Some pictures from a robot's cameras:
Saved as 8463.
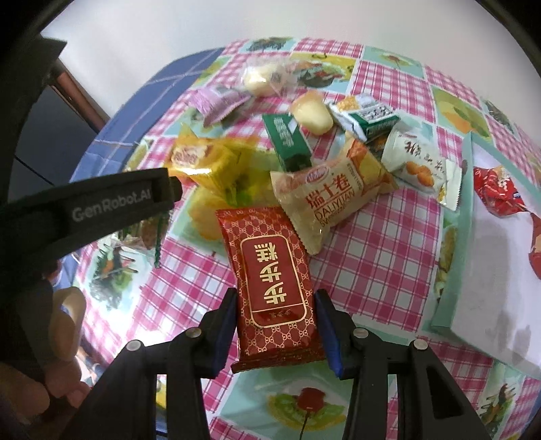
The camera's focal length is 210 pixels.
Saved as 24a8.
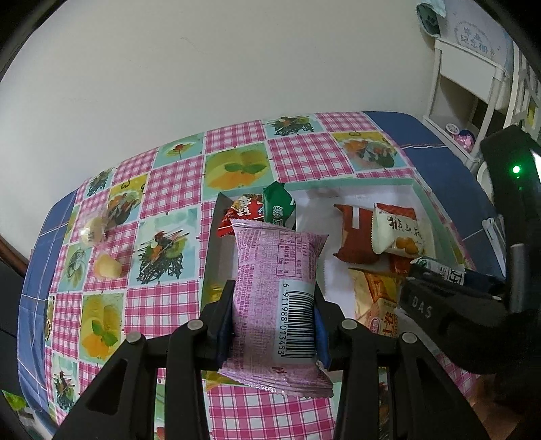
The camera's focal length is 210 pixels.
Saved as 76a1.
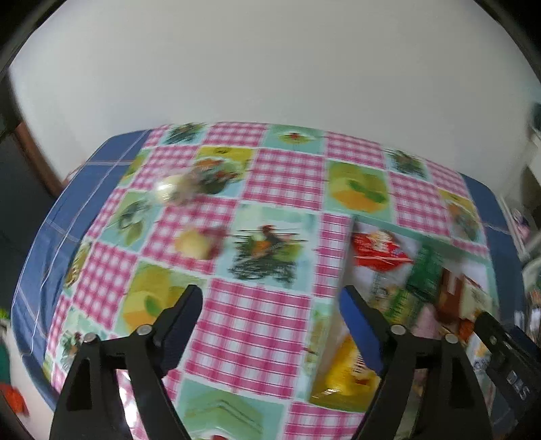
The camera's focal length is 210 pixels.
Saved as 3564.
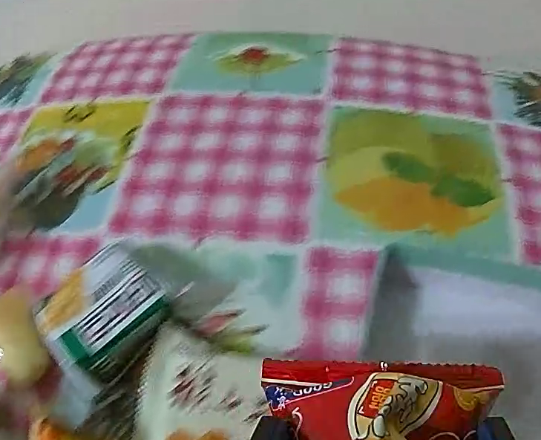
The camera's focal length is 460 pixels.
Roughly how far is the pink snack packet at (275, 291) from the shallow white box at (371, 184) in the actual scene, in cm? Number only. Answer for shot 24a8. 24.1
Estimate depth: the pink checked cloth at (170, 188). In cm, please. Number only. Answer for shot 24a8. 33.4
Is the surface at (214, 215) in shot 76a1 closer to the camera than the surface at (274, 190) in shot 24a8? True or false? False.
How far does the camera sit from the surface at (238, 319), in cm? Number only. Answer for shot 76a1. 22.0
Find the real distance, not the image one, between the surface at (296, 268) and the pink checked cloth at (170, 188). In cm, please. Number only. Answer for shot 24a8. 31.6
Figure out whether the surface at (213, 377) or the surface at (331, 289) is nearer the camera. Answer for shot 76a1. surface at (213, 377)
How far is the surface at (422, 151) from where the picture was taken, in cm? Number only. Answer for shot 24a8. 32.7
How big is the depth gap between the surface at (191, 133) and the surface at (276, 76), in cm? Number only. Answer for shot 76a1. 8.1
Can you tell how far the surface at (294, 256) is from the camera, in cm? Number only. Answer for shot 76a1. 26.1
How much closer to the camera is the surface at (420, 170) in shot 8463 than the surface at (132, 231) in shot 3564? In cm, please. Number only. 12.0
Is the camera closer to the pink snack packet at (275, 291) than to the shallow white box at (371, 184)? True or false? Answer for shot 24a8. True.
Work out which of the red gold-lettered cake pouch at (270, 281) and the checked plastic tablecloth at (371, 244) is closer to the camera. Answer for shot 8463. red gold-lettered cake pouch
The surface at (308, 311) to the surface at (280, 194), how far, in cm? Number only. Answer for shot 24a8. 10.7
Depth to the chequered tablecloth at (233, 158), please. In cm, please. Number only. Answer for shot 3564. 29.1
